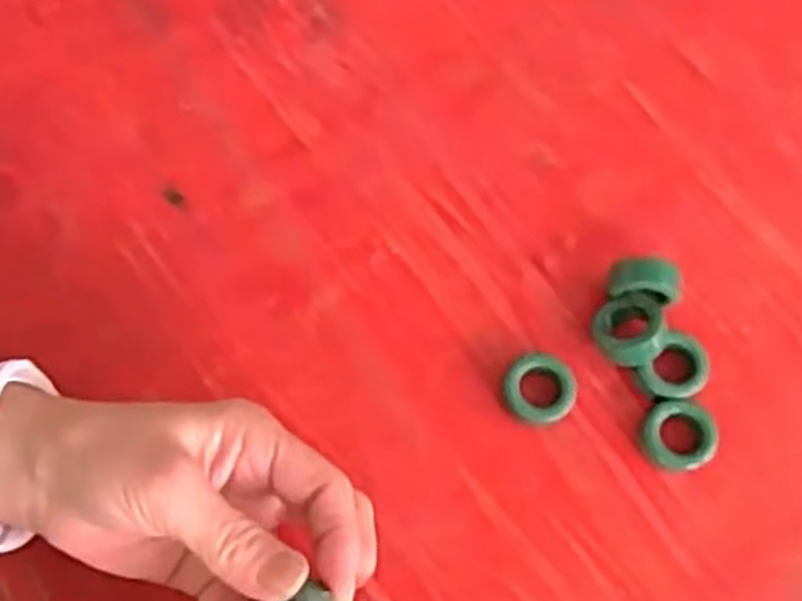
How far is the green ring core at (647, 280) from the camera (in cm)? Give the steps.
Endpoints: (608, 275), (680, 284)
Physical span ≈ 3.2 cm
Apparent span = √((680 − 608)² + (284 − 275)²) = 73 px
Focal length ≈ 1050 px
Depth = focal length × physical span / apparent span = 1050 × 3.2 / 73 = 46.0 cm
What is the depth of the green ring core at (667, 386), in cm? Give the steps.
Endpoints: (633, 369), (709, 369)
Physical span ≈ 3.3 cm
Apparent span = 709 − 633 = 76 px
Depth = focal length × physical span / apparent span = 1050 × 3.3 / 76 = 45.6 cm
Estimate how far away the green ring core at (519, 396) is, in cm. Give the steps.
Endpoints: (501, 388), (576, 388)
Physical span ≈ 3.3 cm
Apparent span = 576 − 501 = 75 px
Depth = focal length × physical span / apparent span = 1050 × 3.3 / 75 = 46.2 cm
